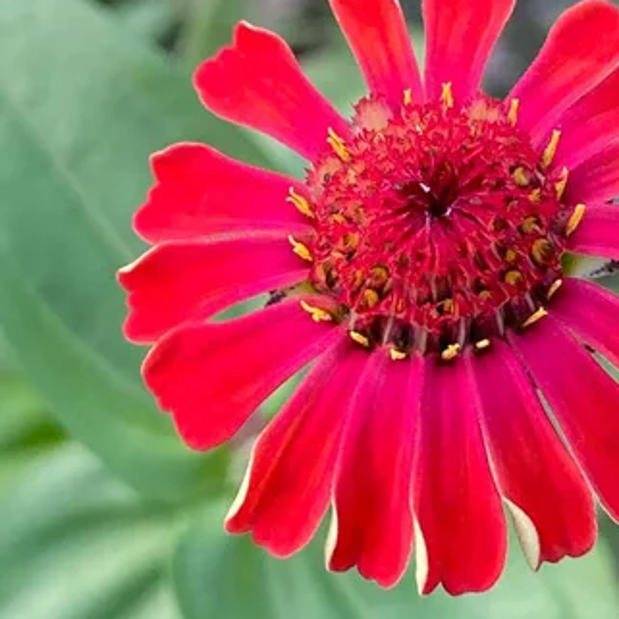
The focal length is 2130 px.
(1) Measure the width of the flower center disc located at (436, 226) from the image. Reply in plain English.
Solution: It's about 2.3 cm across.
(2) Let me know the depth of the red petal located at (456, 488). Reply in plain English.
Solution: Depth: 18.3 cm.
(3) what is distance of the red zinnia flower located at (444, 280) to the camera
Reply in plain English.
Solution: That's 18.8 cm.
